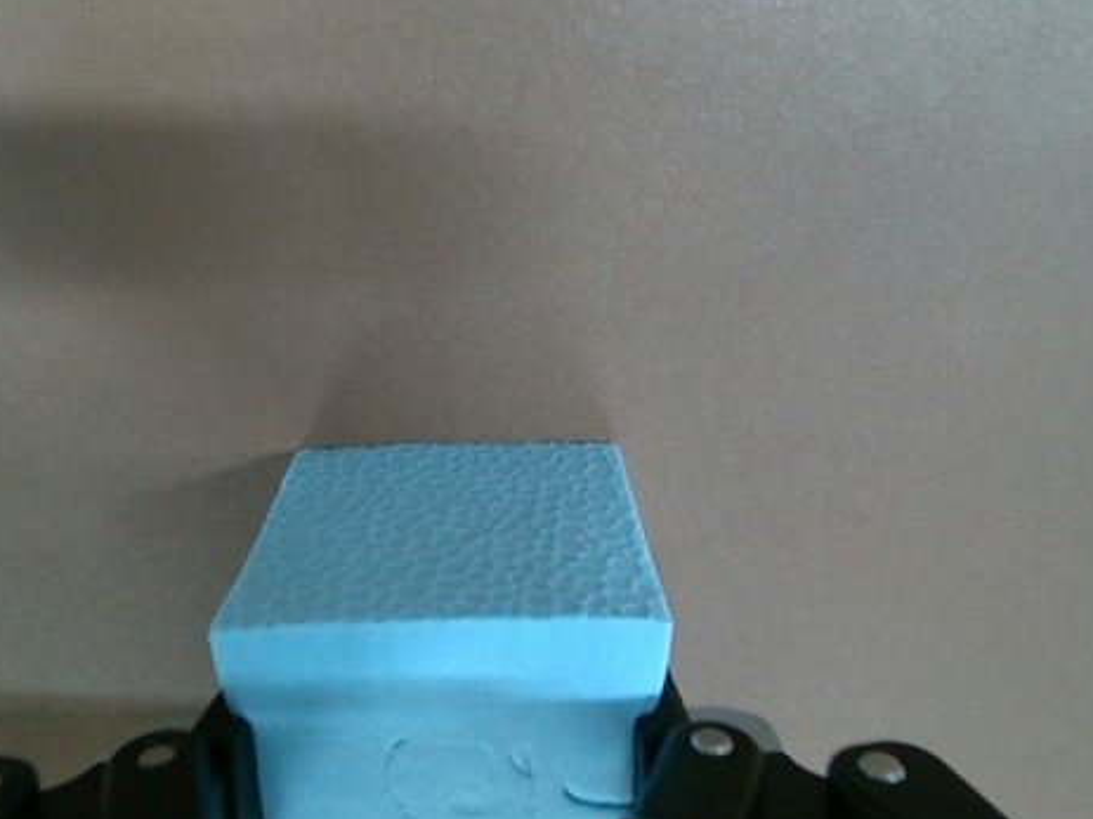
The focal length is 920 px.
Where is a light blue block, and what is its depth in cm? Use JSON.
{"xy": [442, 633], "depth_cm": 11.2}
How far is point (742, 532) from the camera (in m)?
0.177
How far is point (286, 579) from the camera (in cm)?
12.2
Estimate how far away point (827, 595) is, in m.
0.182
